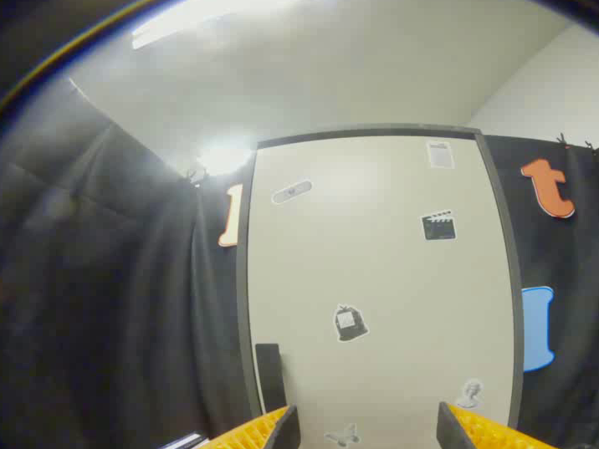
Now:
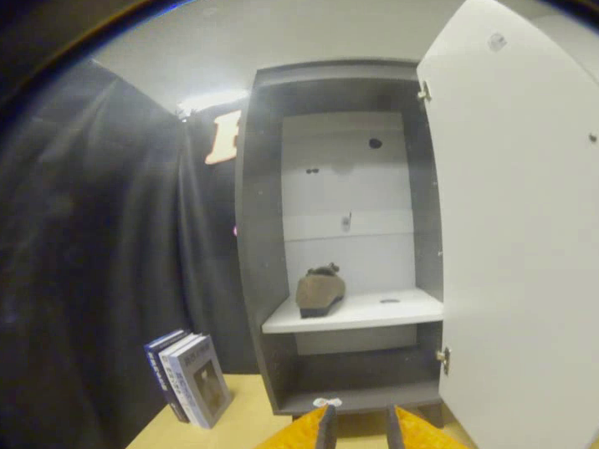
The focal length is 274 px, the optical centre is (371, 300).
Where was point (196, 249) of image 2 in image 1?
[210, 341]
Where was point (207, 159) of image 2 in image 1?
[220, 239]
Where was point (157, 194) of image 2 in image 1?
[168, 278]
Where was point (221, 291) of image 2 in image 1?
[236, 386]
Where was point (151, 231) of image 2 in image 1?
[163, 318]
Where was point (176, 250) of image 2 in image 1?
[190, 339]
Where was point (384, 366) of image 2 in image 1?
out of view
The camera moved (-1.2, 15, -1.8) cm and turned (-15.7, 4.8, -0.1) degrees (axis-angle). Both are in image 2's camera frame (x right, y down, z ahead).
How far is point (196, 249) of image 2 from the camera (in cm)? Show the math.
Match in image 1: (210, 341)
Lens distortion: too large to triangulate
Depth ~ 83.7 cm
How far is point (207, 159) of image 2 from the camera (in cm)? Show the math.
Match in image 1: (220, 239)
Lens distortion: too large to triangulate
Depth ~ 77.7 cm
